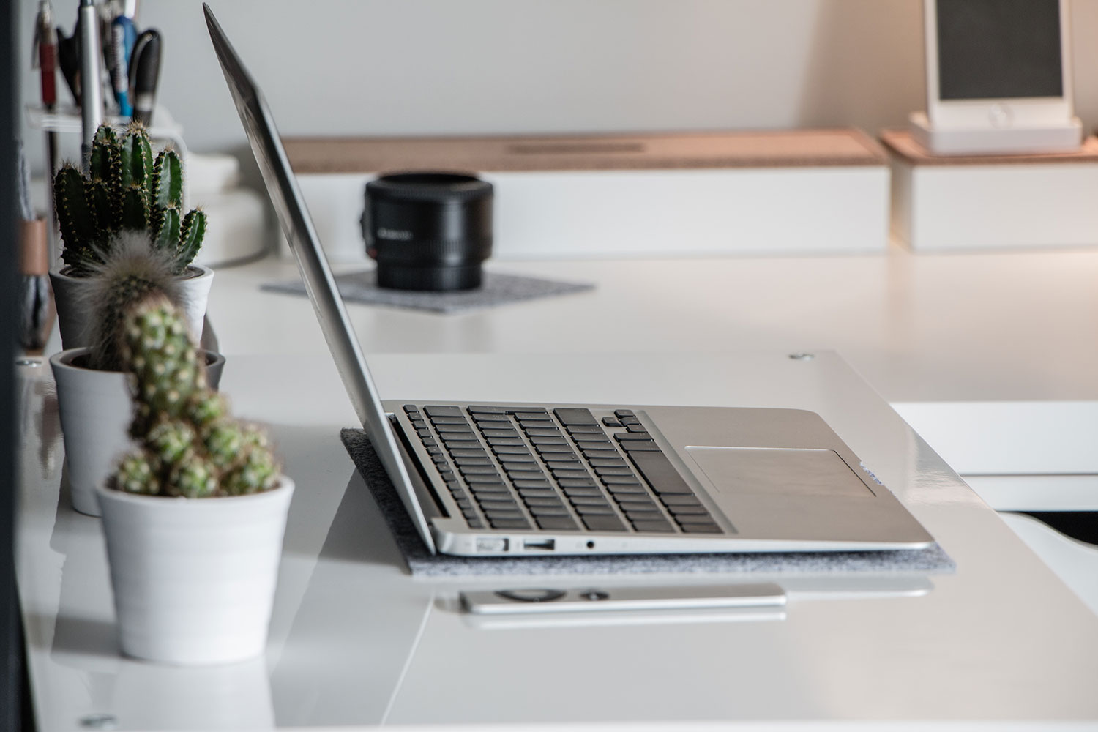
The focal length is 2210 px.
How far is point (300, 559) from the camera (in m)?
0.83
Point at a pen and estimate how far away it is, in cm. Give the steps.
Position in the image: (121, 61)
Opposite edges: (121, 15), (122, 116)
Size in pixels = sqrt((122 - 121)^2 + (116 - 15)^2) = 101 px
Actual size: about 6.1 cm
Depth = focal length * actual size / size in pixels = 2210 * 6.1 / 101 = 133.5 cm
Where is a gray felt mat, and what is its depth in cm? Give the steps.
Position in the image: (616, 561)
Opposite edges: (388, 521), (950, 569)
Size in pixels = sqrt((950 - 388)^2 + (569 - 521)^2) = 564 px
Actual size: about 20.9 cm
Depth = focal length * actual size / size in pixels = 2210 * 20.9 / 564 = 81.9 cm
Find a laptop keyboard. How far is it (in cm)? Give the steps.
Position in the image: (558, 470)
Opposite edges: (419, 439), (722, 531)
Size in pixels = sqrt((722 - 419)^2 + (531 - 439)^2) = 317 px
Actual size: about 12.6 cm
Depth = focal length * actual size / size in pixels = 2210 * 12.6 / 317 = 87.8 cm
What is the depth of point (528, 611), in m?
0.77
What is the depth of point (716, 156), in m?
2.02
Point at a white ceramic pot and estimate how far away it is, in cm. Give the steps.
Position in the image: (193, 573)
Opposite edges: (118, 615), (288, 509)
Size in pixels = sqrt((288 - 118)^2 + (615 - 509)^2) = 200 px
Actual size: about 6.5 cm
Depth = focal length * actual size / size in pixels = 2210 * 6.5 / 200 = 71.8 cm
